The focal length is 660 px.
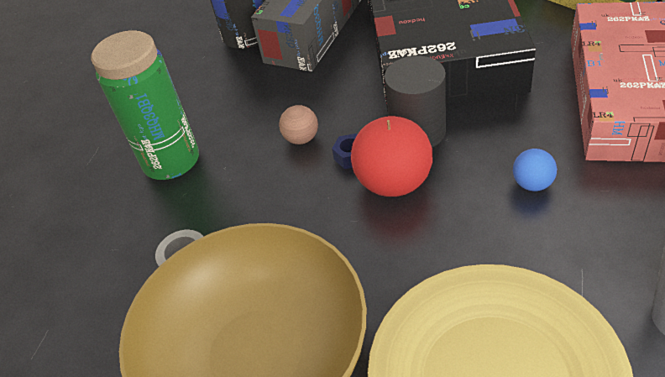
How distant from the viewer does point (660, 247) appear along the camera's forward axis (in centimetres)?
57.2

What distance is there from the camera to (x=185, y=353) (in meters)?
0.555

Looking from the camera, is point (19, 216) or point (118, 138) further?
point (118, 138)

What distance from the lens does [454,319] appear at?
0.545 m

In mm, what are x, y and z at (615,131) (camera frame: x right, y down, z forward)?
(263, -53, 616)

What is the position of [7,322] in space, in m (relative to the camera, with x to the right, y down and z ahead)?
(-0.297, 0.123, 0.610)

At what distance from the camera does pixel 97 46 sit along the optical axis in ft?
2.039

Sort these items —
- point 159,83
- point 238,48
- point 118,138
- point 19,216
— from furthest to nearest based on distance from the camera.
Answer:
point 238,48, point 118,138, point 19,216, point 159,83

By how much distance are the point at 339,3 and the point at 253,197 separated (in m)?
0.299

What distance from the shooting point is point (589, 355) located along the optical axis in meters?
0.503

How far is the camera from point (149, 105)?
0.630 metres

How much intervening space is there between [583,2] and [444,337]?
481 millimetres

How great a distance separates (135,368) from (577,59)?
1.786 feet

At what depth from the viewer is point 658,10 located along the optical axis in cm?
70.9

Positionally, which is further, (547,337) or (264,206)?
(264,206)

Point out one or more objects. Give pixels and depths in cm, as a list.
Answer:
- jar [145,103]: 62.7 cm
- cylinder [418,94]: 63.2 cm
- box [455,35]: 71.3 cm
- ball [535,170]: 60.4 cm

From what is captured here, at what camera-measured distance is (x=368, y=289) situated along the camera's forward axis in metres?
0.583

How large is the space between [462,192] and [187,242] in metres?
0.268
